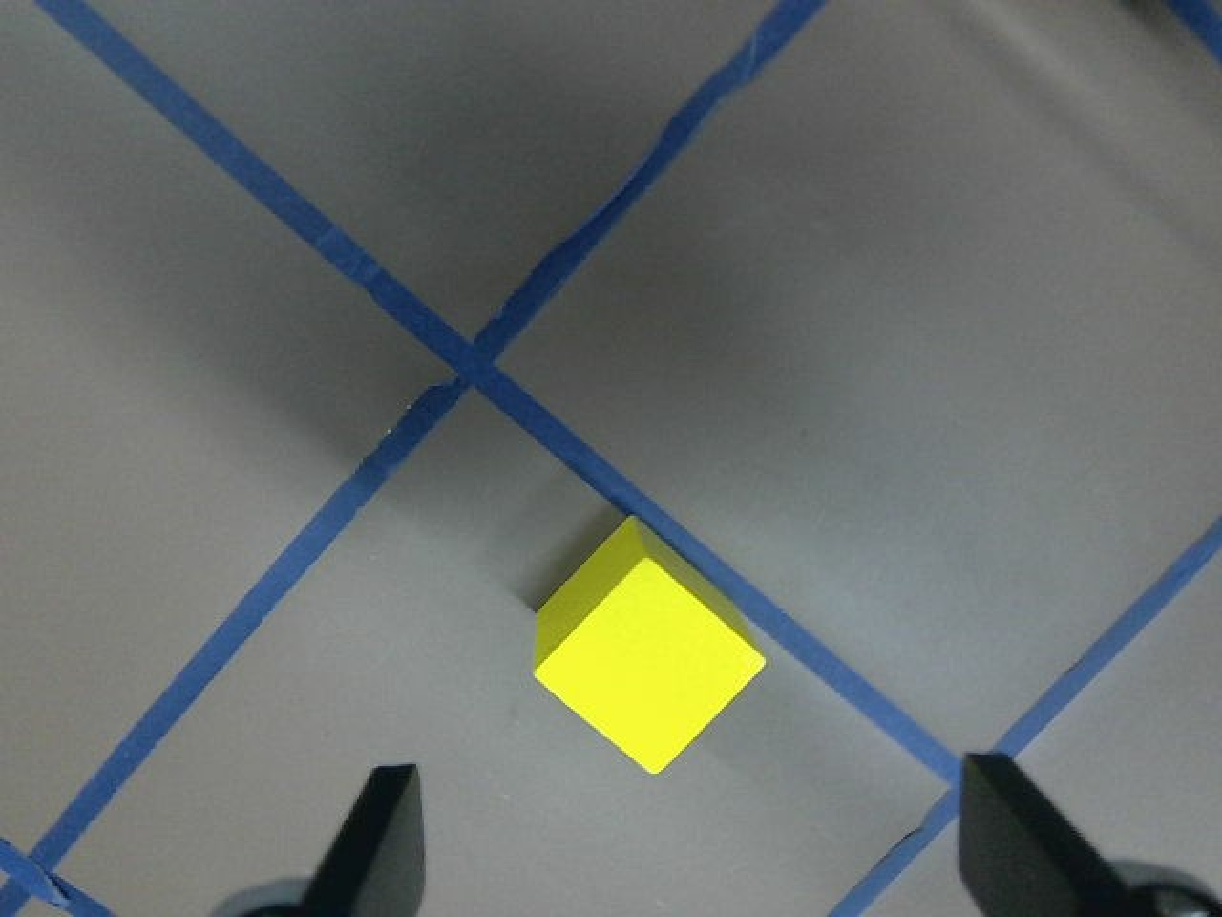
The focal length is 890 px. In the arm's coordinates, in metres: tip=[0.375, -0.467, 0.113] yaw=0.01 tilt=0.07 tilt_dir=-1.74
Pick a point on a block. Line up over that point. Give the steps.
Block: pixel (650, 646)
Where the gripper would land: (666, 608)
Error right in the picture: about -0.005 m
Error up in the picture: about -0.012 m
Picture right, in the arm's axes = (cos(yaw), sin(yaw)) = (cos(0.01), sin(0.01)) = (1.000, 0.010)
Picture up, in the arm's axes = (-sin(yaw), cos(yaw)) = (-0.010, 1.000)
Move = error right * picture right + error up * picture up = -0.005 * (1.000, 0.010) + (-0.012) * (-0.010, 1.000) = (-0.005, -0.012) m
Target = tip + move = (0.375, -0.467) + (-0.005, -0.012) = (0.370, -0.479) m
Length of the move = sqrt((-0.005)^2 + (-0.012)^2) = 0.013 m
Lined up to begin with (within 0.02 m)? 0.013 < 0.02, so yes
